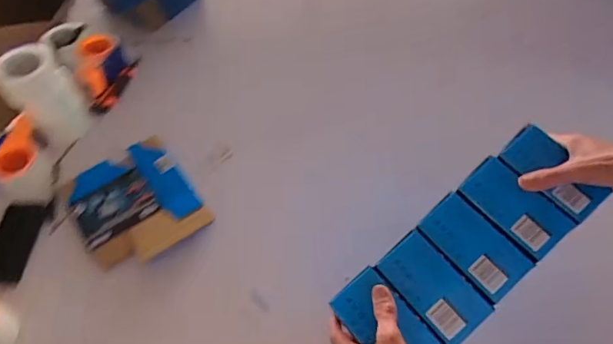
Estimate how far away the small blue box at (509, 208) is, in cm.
54.9
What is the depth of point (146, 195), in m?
0.809
